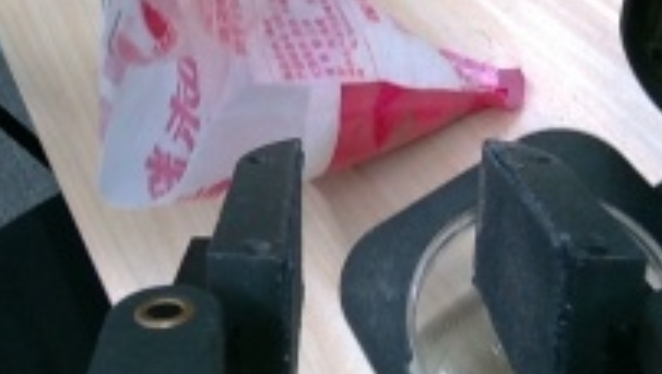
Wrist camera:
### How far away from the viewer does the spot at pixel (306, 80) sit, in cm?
Close to 19.7 cm.

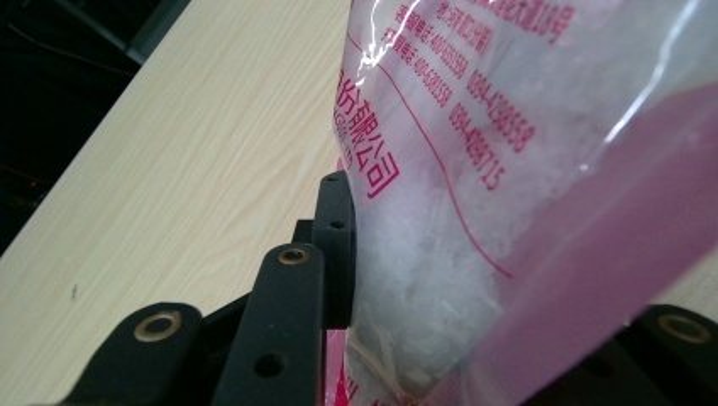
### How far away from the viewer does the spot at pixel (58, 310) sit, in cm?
Close to 30.1 cm.

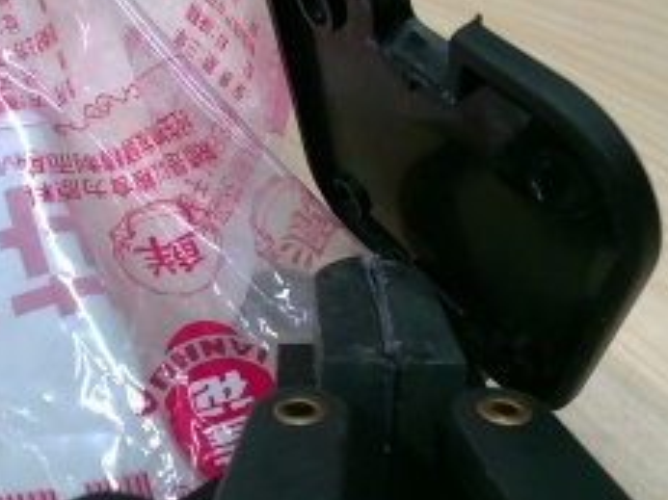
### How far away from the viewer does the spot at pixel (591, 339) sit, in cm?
Close to 8.6 cm.

